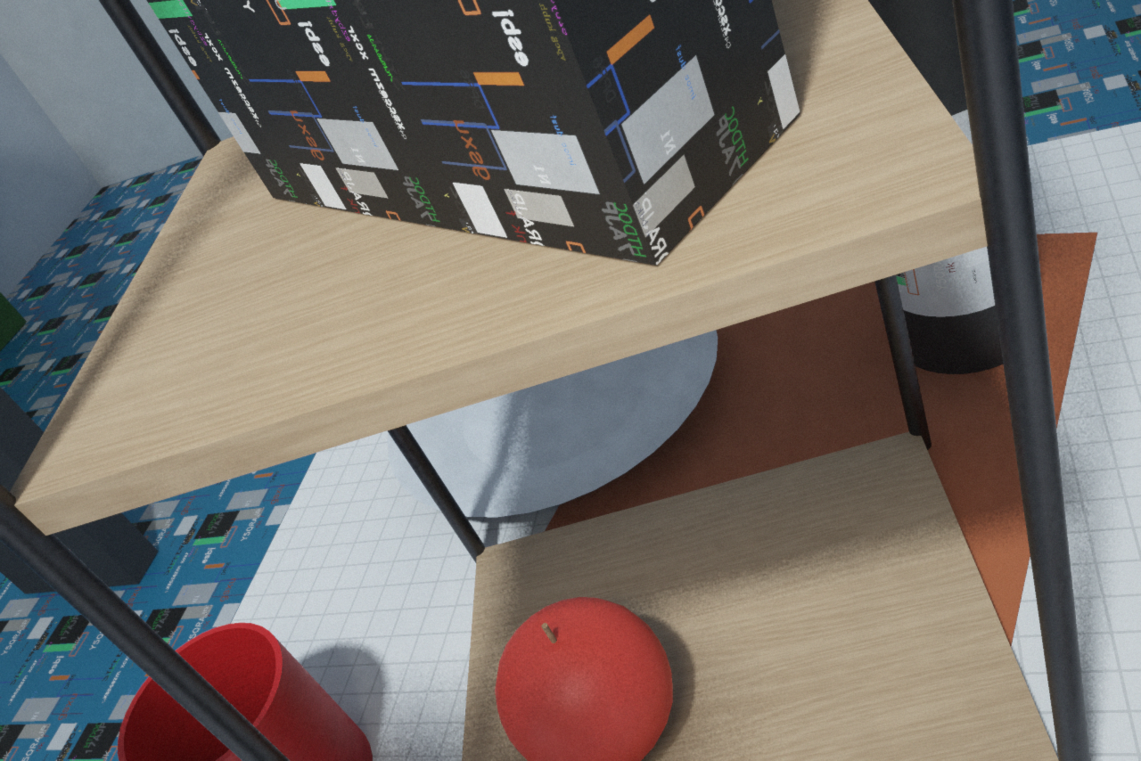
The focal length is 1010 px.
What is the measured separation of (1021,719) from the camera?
37.6cm

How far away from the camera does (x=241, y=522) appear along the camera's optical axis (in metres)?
1.841

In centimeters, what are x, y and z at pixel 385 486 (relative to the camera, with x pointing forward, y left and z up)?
(64.0, 11.7, -6.7)

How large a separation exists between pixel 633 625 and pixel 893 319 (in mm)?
178

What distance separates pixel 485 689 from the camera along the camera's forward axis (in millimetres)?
477

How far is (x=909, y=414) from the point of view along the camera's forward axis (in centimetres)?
48.7

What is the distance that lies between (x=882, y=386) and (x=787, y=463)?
0.229 ft

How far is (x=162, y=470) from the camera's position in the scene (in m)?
0.237

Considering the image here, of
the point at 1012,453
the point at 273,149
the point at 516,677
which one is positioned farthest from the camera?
the point at 1012,453

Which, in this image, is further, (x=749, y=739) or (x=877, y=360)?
(x=877, y=360)

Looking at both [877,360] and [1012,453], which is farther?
[877,360]

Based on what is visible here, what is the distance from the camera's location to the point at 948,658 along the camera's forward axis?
40.4cm

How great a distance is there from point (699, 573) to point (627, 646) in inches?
3.79

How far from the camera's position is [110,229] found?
3.294 metres

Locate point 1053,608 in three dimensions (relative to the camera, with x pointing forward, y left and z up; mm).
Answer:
(268, -128, -60)

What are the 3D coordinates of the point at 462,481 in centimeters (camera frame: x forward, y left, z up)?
(59.6, 6.4, -6.0)

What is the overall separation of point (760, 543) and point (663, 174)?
0.303 m

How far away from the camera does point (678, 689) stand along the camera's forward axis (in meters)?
0.439

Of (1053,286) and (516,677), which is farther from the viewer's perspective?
(1053,286)

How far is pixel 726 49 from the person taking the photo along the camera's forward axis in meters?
0.219

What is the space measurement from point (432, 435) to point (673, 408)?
6.40 inches

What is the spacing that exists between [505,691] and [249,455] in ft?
0.660

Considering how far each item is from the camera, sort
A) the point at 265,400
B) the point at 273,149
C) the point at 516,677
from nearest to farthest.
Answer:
the point at 265,400
the point at 273,149
the point at 516,677
